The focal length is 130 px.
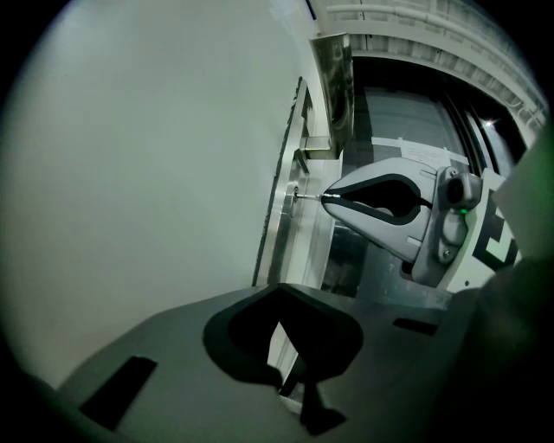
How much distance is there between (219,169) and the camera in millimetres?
75

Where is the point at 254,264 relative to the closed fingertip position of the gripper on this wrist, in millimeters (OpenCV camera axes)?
(-30, -9, 18)

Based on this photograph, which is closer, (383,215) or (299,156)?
(383,215)

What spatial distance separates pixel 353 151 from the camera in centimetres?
54.9

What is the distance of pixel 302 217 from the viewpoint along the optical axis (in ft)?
0.64

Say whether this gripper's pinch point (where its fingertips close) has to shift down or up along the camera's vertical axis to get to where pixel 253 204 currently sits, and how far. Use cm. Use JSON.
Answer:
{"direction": "up", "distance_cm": 6.7}

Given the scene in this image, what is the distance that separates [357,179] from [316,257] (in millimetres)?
148

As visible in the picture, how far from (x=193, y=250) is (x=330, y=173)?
245mm

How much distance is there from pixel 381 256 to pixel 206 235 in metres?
0.64

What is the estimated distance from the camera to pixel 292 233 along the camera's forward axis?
16.8cm

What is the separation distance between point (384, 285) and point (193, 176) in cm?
69.9

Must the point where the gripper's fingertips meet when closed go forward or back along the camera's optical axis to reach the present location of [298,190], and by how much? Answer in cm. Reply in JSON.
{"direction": "forward", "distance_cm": 5.1}

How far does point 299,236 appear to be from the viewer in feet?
0.64

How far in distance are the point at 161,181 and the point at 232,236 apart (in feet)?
0.20

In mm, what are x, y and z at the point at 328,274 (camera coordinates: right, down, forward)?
(201, 210, 465)

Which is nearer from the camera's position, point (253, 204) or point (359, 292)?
point (253, 204)

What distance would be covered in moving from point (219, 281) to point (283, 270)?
97 mm

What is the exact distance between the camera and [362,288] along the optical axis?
0.47 meters

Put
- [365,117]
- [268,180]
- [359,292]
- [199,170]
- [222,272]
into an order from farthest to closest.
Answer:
[365,117], [359,292], [268,180], [222,272], [199,170]

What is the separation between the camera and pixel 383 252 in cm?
46.0

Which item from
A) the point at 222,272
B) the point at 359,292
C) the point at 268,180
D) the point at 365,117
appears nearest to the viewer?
the point at 222,272

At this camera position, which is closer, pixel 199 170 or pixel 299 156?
pixel 199 170

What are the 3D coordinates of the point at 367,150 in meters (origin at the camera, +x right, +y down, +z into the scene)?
(0.457, -0.353, 0.533)

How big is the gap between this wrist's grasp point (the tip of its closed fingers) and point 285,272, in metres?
0.07

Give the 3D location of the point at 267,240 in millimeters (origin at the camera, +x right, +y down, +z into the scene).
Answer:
(-10, 21, 132)

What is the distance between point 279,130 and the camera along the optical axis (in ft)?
0.41

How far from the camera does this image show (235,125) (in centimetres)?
7.6
